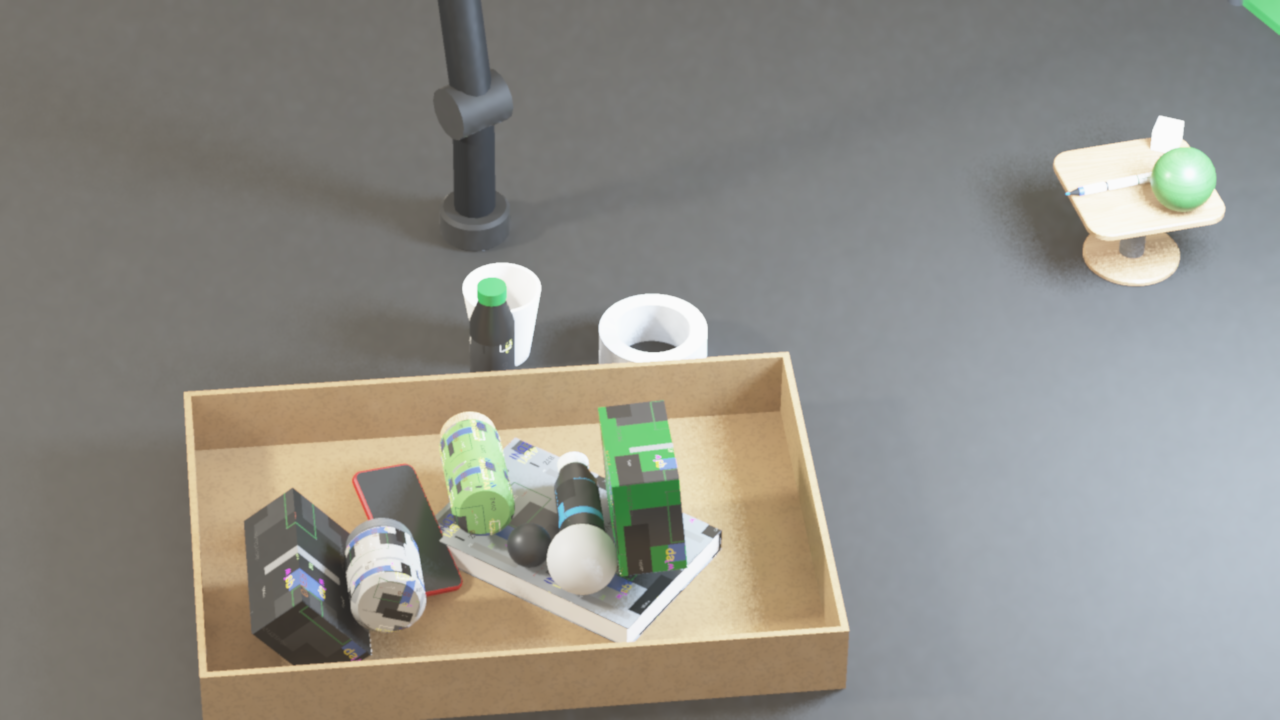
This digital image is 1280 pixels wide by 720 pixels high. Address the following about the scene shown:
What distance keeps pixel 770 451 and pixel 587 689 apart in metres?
0.400

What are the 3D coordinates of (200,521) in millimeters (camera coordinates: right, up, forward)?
(-428, -157, 4261)

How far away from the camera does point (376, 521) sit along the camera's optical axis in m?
4.111

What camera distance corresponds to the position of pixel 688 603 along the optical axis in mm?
4182

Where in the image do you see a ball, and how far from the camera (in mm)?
(582, 559), 4106 mm

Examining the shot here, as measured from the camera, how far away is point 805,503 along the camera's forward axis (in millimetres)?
4251

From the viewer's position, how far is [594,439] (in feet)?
14.303

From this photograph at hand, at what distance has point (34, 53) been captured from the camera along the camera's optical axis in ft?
15.884

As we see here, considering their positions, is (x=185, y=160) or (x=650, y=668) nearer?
(x=650, y=668)

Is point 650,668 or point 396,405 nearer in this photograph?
point 650,668

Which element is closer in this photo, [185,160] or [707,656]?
[707,656]

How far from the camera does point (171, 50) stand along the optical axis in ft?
15.908

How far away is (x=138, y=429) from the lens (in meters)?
4.367

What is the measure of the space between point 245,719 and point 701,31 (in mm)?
1183

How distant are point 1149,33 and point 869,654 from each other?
1056 millimetres

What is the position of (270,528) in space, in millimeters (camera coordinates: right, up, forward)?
(-347, -158, 4113)

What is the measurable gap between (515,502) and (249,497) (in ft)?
0.870

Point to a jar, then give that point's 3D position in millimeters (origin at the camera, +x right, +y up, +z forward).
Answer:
(384, 576), at (-236, -200, 4038)

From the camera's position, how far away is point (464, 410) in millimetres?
4346
